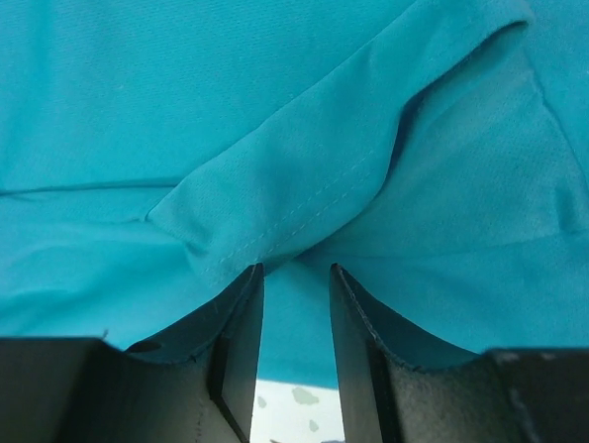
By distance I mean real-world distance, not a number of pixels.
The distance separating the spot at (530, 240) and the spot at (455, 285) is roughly 3cm.
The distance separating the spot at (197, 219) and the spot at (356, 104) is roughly 8cm.
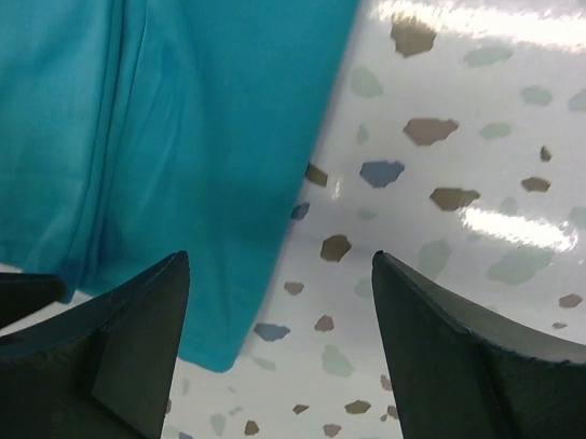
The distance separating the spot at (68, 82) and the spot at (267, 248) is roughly 13cm.
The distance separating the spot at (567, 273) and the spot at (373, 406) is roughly 11cm.
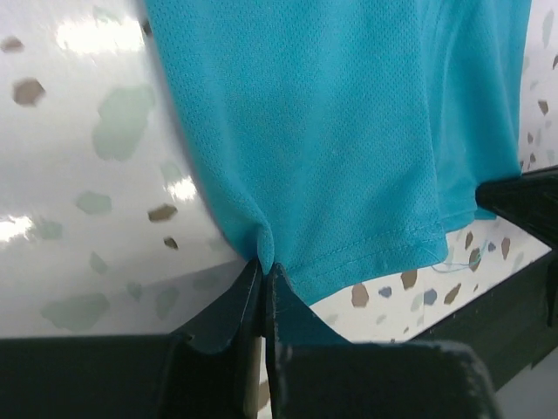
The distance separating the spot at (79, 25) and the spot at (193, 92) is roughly 4cm.
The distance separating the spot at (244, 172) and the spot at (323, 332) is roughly 8cm.
